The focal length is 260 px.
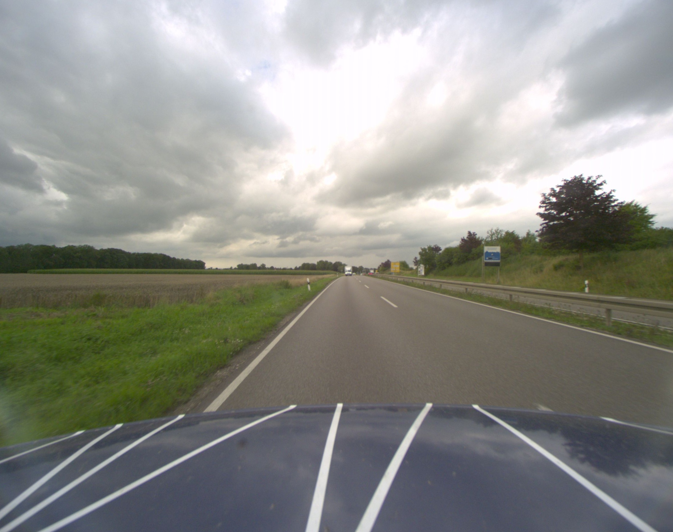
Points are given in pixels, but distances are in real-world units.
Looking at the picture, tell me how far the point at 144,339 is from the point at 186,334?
1018 mm

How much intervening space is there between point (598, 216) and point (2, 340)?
36.5 m

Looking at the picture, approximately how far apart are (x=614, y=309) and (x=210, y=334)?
34.4 feet

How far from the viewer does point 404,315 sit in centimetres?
932

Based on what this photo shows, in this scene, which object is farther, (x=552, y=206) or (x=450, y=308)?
(x=552, y=206)

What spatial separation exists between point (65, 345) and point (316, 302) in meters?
9.09

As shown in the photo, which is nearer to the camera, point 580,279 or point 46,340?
point 46,340

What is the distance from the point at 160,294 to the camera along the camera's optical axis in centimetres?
1266

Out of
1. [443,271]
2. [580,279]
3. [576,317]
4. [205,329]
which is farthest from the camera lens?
[443,271]

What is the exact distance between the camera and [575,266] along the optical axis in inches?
1017

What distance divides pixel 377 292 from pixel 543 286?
783 inches

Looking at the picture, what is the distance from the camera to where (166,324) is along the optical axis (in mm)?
8111

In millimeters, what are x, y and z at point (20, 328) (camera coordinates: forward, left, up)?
(7670, 9052, -1787)

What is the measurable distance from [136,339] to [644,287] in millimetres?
28012

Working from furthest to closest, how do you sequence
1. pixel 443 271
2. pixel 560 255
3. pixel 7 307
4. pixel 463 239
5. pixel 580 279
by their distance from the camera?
pixel 443 271
pixel 463 239
pixel 560 255
pixel 580 279
pixel 7 307

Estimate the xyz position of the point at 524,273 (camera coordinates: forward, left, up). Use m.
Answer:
(35.89, -25.94, -1.02)

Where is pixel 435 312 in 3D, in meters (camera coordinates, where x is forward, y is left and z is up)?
(9.84, -3.75, -1.76)

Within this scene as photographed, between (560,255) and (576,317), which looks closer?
(576,317)

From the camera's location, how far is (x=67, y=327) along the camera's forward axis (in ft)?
24.8

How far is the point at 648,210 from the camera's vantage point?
28.9m

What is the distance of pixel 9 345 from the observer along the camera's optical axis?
5203mm

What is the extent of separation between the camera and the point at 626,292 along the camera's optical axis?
18004 mm

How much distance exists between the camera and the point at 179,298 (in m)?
12.0
